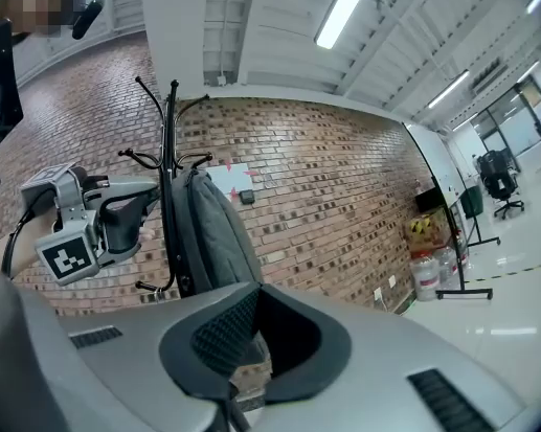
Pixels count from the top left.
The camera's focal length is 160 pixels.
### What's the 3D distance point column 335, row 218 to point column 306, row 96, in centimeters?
148.2 centimeters.

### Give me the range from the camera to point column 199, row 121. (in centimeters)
109.4 centimeters.

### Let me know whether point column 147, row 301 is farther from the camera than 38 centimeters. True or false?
True.

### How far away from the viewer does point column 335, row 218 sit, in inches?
48.6 inches.

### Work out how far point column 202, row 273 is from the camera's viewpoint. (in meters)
0.250 meters.

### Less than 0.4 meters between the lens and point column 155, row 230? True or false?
False.

